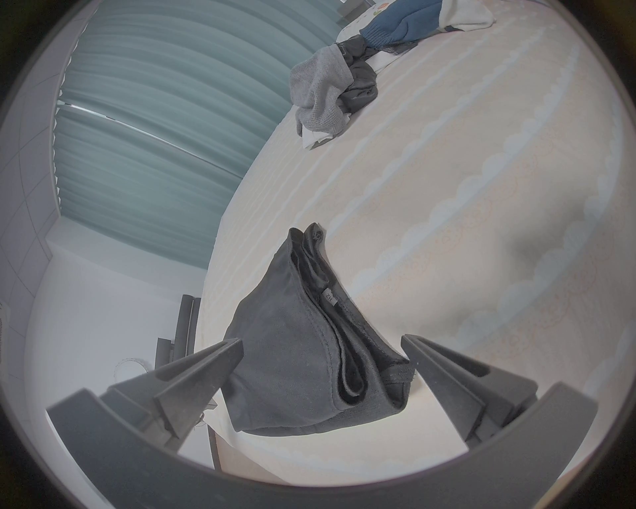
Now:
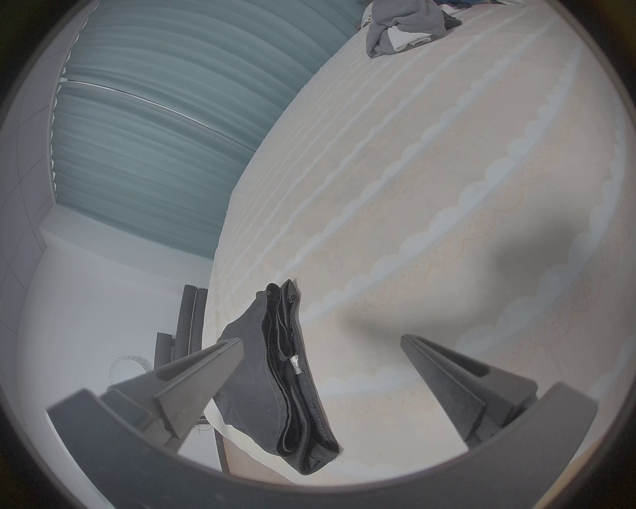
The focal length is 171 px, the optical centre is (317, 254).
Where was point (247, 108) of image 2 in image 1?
[231, 138]
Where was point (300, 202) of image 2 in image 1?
[236, 287]
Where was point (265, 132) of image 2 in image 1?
[249, 160]
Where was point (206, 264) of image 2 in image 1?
[201, 274]
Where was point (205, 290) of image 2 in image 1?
[200, 299]
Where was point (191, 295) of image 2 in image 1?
[189, 303]
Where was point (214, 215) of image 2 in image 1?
[208, 232]
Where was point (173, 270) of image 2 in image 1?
[171, 280]
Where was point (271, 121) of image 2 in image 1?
[254, 149]
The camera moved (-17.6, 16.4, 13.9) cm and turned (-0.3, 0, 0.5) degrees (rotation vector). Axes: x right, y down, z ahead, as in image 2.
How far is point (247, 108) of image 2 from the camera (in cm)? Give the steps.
In image 1: (231, 138)
Lens distortion: too large to triangulate
Estimated depth ≈ 100.0 cm
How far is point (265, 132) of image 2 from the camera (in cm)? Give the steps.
In image 1: (249, 160)
Lens distortion: too large to triangulate
Estimated depth ≈ 118.5 cm
